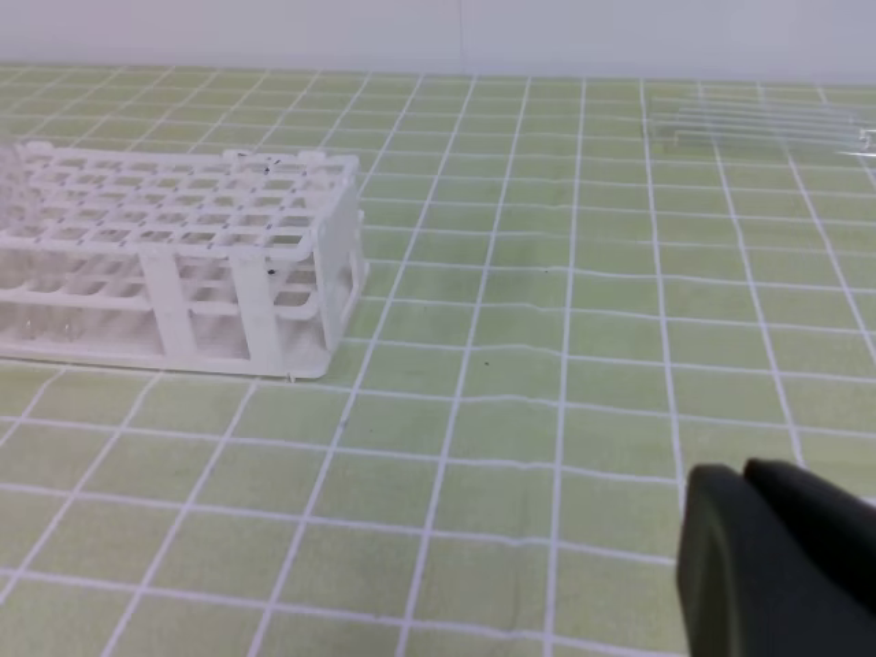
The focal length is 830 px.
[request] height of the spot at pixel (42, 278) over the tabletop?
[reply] 40 mm
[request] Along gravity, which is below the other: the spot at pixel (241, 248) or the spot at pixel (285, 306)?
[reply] the spot at pixel (285, 306)
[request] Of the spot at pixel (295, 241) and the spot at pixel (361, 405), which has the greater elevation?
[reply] the spot at pixel (295, 241)
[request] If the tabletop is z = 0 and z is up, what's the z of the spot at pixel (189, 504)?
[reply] 0 mm
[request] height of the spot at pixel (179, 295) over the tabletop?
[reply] 43 mm
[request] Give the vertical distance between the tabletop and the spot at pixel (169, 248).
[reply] 66 mm
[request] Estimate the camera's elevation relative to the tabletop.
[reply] 233 mm
